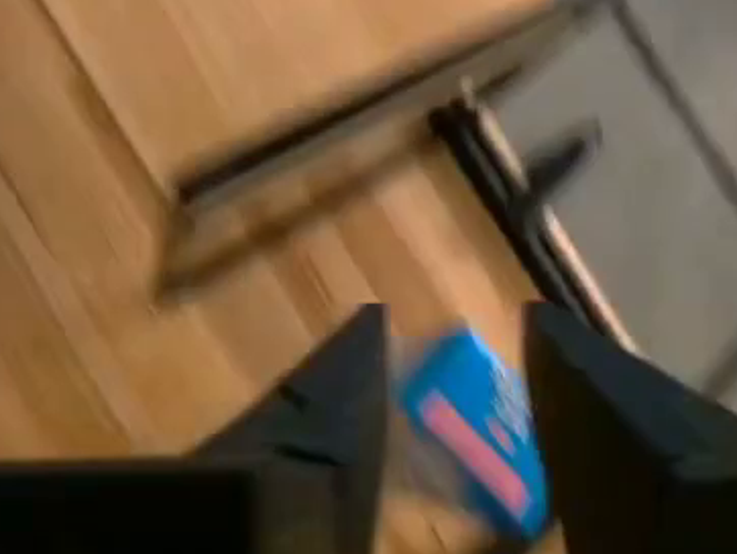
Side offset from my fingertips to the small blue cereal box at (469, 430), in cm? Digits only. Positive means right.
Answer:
1.5
